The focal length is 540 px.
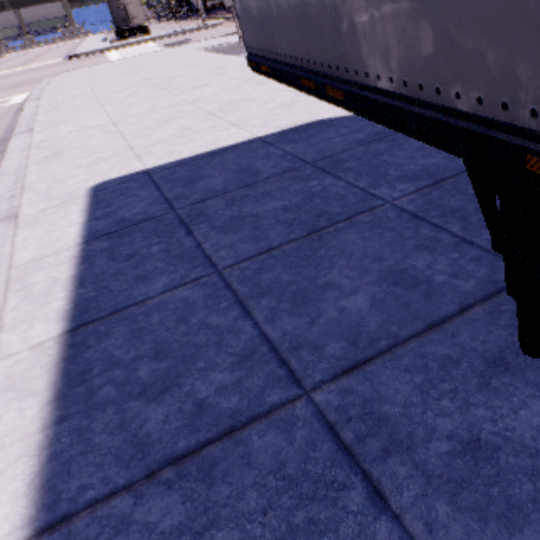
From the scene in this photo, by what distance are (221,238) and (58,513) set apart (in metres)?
2.11

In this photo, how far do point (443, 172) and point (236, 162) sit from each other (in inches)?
90.5

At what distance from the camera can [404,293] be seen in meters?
2.65

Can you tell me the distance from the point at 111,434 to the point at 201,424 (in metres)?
0.38

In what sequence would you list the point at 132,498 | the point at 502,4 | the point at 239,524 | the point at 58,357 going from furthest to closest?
1. the point at 58,357
2. the point at 132,498
3. the point at 239,524
4. the point at 502,4

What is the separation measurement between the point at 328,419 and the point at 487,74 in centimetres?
136

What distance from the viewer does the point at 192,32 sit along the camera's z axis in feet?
122

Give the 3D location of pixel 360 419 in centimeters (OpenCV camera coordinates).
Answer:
(35, 55, 203)

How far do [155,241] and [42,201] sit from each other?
2324mm

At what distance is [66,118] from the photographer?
1087 centimetres

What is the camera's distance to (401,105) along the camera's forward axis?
193 centimetres

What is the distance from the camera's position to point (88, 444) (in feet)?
7.80

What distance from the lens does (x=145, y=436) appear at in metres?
2.32

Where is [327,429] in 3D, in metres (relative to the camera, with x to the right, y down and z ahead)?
(0.23, 0.59, 2.04)

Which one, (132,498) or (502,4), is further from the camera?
(132,498)

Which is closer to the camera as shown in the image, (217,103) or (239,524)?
(239,524)

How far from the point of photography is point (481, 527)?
1526 mm

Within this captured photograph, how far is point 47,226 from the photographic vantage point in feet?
16.7

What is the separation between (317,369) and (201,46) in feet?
68.0

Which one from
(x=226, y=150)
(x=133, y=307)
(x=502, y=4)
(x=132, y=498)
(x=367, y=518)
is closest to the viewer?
(x=502, y=4)

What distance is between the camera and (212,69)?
13.0 metres

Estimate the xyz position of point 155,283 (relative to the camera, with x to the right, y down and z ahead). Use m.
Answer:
(-0.67, 0.07, 3.52)

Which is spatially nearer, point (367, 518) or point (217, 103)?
point (367, 518)
